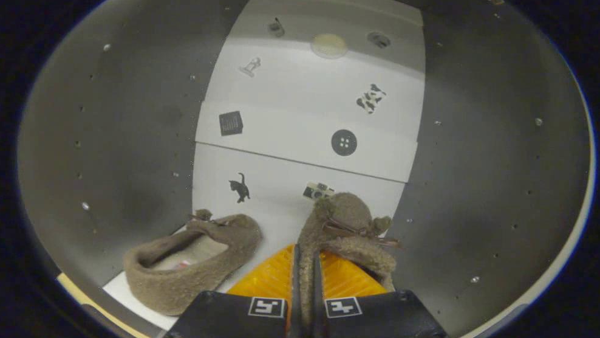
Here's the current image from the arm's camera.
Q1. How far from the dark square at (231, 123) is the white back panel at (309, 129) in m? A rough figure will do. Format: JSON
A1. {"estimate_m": 0.12}

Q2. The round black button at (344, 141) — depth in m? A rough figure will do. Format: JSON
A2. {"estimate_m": 0.28}

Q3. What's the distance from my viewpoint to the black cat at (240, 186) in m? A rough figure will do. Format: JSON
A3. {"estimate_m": 0.30}

